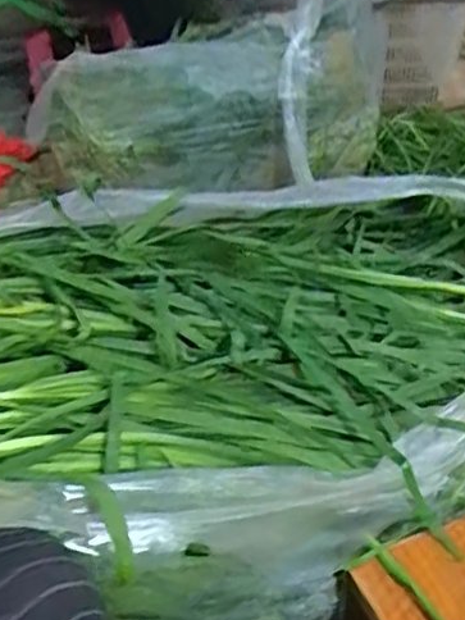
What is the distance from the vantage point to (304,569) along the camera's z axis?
0.469m

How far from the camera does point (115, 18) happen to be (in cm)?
128.8

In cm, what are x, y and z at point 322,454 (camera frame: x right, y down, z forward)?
(6.3, 10.1, 51.0)

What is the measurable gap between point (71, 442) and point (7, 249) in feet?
0.845

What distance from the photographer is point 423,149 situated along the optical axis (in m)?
1.413

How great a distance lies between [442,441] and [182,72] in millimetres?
809

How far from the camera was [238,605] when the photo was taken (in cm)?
46.2

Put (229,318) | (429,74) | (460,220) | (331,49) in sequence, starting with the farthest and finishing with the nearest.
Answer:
(429,74) → (331,49) → (460,220) → (229,318)

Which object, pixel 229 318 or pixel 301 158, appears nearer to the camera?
pixel 229 318

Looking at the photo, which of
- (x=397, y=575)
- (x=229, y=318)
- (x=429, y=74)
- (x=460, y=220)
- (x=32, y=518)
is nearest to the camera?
(x=32, y=518)

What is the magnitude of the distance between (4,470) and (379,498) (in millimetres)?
239

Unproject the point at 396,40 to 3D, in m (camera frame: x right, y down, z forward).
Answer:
(0.327, -0.535, 1.507)

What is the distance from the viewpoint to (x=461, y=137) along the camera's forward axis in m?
1.442

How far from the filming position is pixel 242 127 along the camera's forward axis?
3.862 ft

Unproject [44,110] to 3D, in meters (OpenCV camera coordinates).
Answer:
(-0.307, -0.324, 1.245)

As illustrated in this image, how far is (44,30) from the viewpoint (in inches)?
53.37

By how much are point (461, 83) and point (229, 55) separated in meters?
0.976

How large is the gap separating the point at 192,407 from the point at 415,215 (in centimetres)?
31.9

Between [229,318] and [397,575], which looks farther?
[229,318]

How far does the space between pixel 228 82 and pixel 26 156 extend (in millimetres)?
443

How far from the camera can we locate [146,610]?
17.59 inches

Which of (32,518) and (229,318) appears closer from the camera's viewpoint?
(32,518)

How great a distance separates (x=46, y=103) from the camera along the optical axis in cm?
120.6
